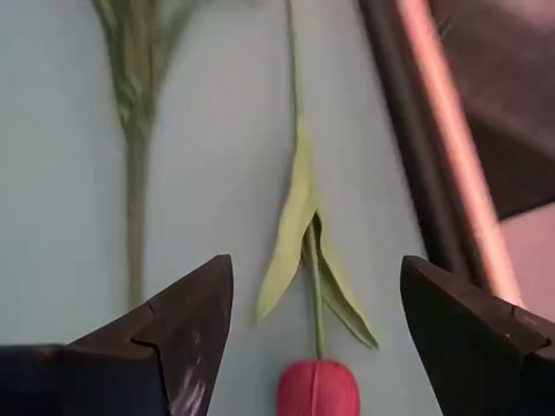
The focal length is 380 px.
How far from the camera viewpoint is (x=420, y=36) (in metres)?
0.23

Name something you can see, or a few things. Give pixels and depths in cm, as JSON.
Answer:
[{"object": "dark red tulip", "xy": [316, 388], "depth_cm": 15.0}]

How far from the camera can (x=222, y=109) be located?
20.7 centimetres

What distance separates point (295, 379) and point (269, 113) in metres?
0.14

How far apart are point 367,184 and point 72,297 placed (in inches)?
6.21

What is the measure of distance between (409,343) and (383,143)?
0.11 meters

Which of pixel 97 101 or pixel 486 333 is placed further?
pixel 97 101

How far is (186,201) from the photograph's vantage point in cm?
19.1

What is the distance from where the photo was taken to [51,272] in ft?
0.57

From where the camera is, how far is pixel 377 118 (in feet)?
0.72

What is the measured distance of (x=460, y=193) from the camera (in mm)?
202

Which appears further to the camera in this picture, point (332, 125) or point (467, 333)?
point (332, 125)

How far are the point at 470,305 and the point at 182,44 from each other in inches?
8.01

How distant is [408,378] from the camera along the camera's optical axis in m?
0.18

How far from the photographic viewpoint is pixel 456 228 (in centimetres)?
19.7

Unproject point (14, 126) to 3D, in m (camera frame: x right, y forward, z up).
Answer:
(-0.132, 0.188, 0.041)

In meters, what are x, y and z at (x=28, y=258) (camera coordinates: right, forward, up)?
(-0.115, 0.173, -0.023)

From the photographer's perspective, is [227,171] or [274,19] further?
[274,19]
